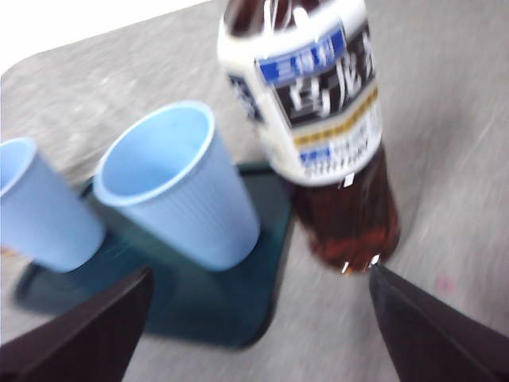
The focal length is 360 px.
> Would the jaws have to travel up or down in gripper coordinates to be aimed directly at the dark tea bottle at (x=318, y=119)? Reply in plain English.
Go up.
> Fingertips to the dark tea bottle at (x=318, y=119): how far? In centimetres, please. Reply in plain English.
Distance is 6.8 cm.
